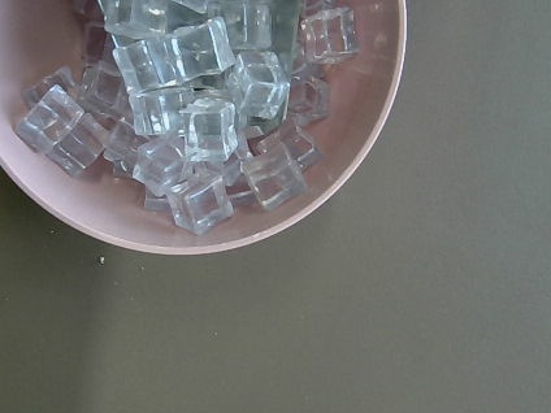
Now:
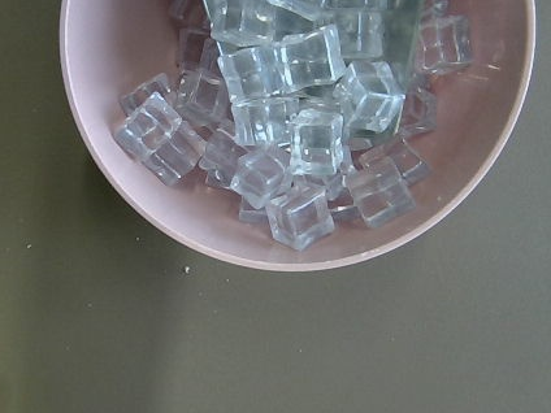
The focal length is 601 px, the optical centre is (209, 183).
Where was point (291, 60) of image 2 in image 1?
[183, 51]
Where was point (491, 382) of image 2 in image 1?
[395, 354]
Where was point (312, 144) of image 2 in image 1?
[206, 132]
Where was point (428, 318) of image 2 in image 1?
[334, 297]
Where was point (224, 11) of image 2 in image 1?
[116, 4]
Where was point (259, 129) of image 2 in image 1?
[153, 119]
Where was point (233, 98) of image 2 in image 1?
[129, 89]
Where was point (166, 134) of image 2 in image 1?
[67, 126]
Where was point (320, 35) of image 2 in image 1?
[206, 27]
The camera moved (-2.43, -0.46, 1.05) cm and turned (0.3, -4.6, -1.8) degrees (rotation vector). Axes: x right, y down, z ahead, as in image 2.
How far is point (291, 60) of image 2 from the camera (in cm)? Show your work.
Same point in image 1: (183, 51)
Lens distortion: small
Without the rotation = (183, 51) rotated by (-0.3, 4.6, 1.8) degrees = (235, 54)
Disparity in x = 235 - 291 = -56 px
Pixels from centre = 235 - 209 = 26 px
Depth = (focal length * move right - pixels from centre * move ahead) / disparity = (601 * (-2.43) - 26 * 1.05) / (-56) = (-1460.43 - 27.3) / (-56) = -1487.73 / (-56) = 26.6 cm
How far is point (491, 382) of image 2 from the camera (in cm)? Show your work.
Same point in image 1: (395, 354)
Lens distortion: small
Without the rotation = (395, 354) rotated by (-0.3, 4.6, 1.8) degrees = (444, 369)
Disparity in x = 444 - 491 = -47 px
Pixels from centre = 444 - 209 = 235 px
Depth = (focal length * move right - pixels from centre * move ahead) / disparity = (601 * (-2.43) - 235 * 1.05) / (-47) = (-1460.43 - 246.75) / (-47) = -1707.18 / (-47) = 36.3 cm
